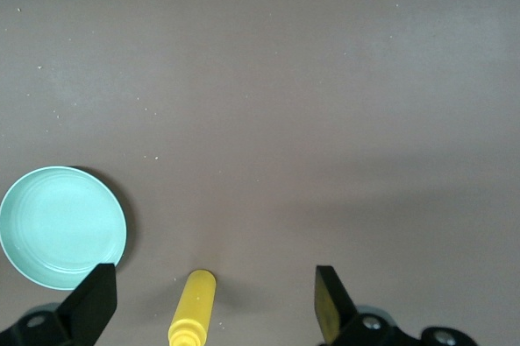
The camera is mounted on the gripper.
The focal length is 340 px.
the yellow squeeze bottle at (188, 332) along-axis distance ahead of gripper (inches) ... 8.7
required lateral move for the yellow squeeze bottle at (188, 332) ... left
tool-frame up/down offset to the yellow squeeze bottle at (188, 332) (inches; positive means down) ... 7.3
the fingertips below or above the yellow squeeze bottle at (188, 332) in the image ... above
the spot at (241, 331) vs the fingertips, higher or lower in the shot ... lower
